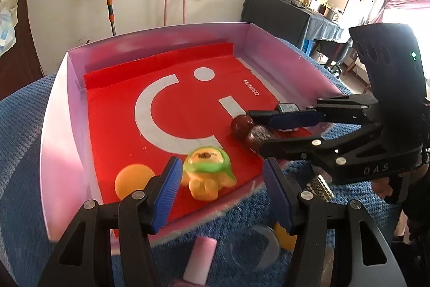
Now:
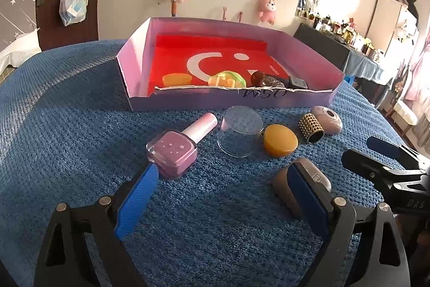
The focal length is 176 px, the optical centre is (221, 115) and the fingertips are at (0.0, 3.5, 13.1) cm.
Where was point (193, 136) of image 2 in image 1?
[202, 279]
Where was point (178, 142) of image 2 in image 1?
out of view
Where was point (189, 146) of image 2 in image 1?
out of view
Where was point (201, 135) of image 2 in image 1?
[208, 271]
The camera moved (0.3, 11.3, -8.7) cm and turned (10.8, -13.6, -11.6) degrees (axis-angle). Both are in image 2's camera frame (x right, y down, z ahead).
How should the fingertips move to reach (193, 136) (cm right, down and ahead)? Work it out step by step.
Same point in image 1: (202, 279)
Lens distortion: too large to triangulate
Depth ≈ 15.4 cm
Right of the camera = (x - centre x) · depth / focal length = (193 - 221) · 15.4 / 176 = -2.4 cm
Down from the camera = (y - centre y) · depth / focal length = (136 - 115) · 15.4 / 176 = 1.8 cm
From the fingertips = (right, down, depth) - fingertips = (-2.4, 1.8, 15.4) - (0.0, 3.5, 13.1) = (-2.4, -1.7, 2.3) cm
Between the fingers? no
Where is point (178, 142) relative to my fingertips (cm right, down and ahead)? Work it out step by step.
Same point in image 1: out of view, so can't triangulate
Depth ≈ 14.0 cm
Right of the camera = (x - centre x) · depth / focal length = (178 - 221) · 14.0 / 176 = -3.4 cm
Down from the camera = (y - centre y) · depth / focal length = (142 - 115) · 14.0 / 176 = 2.1 cm
From the fingertips = (right, down, depth) - fingertips = (-3.4, 2.1, 14.0) - (0.0, 3.5, 13.1) = (-3.4, -1.4, 0.9) cm
Between the fingers? maybe
